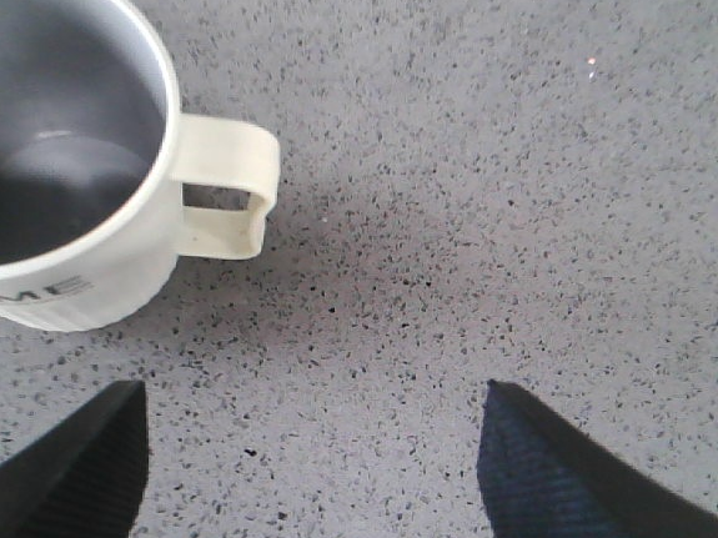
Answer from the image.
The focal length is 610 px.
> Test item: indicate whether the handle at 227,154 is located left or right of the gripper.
Left.
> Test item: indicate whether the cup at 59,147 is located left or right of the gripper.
Left.
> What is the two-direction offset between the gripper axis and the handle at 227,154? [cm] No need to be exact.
Left: 2 centimetres, up: 5 centimetres.
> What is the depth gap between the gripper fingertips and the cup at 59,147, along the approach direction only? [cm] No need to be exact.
Approximately 13 centimetres.
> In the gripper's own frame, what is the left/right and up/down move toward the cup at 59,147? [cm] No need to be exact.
Left: 10 centimetres, up: 4 centimetres.
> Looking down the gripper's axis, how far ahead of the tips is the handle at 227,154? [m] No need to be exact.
Approximately 0.06 metres.
